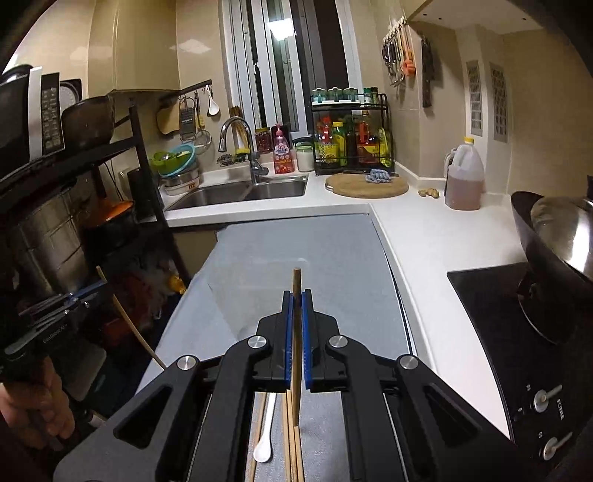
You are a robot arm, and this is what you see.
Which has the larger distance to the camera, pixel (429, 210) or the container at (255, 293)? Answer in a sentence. Of pixel (429, 210) and the container at (255, 293), the camera is farther from pixel (429, 210).
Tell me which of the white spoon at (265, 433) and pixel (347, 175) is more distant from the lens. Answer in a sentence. Ranking the white spoon at (265, 433) and pixel (347, 175) by depth, the farther comes out as pixel (347, 175).
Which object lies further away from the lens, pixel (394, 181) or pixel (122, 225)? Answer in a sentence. Between pixel (394, 181) and pixel (122, 225), the more distant from the lens is pixel (394, 181).
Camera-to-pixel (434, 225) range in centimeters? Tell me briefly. The depth of pixel (434, 225) is 56 cm.
